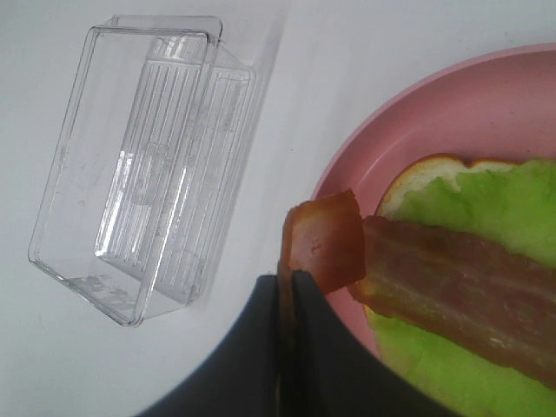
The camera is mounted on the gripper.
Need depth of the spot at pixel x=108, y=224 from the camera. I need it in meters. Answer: 0.358 m
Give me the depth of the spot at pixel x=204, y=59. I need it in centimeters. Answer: 25.4 cm
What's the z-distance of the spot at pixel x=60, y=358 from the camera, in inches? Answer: 14.6 in
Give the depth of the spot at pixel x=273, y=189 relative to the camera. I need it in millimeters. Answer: 277 mm
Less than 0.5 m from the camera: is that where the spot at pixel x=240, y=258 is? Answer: yes
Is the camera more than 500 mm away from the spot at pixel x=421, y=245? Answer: no
